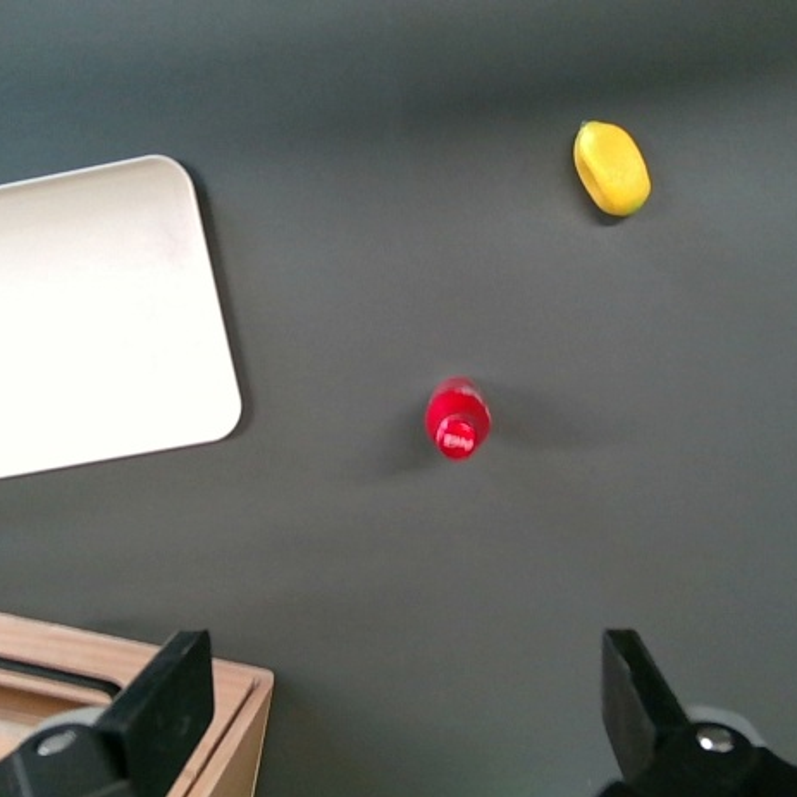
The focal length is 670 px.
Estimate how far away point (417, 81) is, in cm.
58.7
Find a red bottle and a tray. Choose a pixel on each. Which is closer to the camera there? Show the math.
Red bottle: pixel (458, 417), depth ≈ 45.9 cm
Tray: pixel (57, 336), depth ≈ 62.1 cm
Comparison: 45.9 < 62.1
Closer to the camera: red bottle
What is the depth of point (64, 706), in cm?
54.6
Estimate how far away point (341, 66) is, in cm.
58.6
